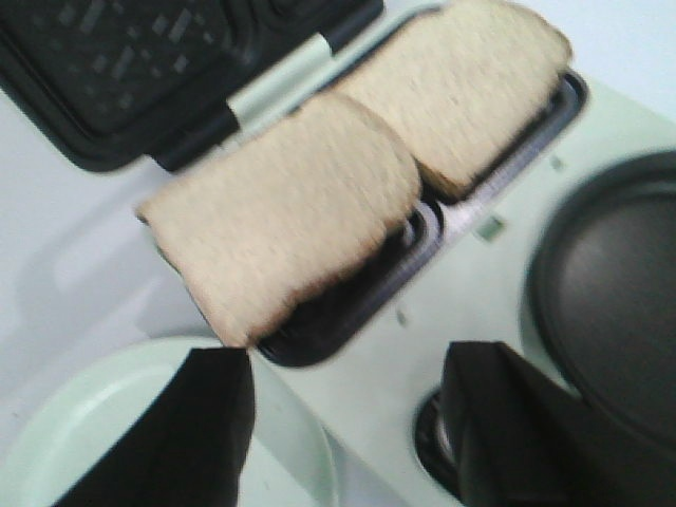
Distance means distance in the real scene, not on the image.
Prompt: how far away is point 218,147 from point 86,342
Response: Just about 15.0 centimetres.

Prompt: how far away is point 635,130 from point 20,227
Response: Just about 40.5 centimetres.

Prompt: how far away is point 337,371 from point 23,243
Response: Just about 25.5 centimetres.

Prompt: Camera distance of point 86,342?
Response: Maybe 33.1 centimetres.

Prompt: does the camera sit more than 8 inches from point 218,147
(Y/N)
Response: Y

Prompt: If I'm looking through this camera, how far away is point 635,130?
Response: It's roughly 29.6 centimetres from the lens.

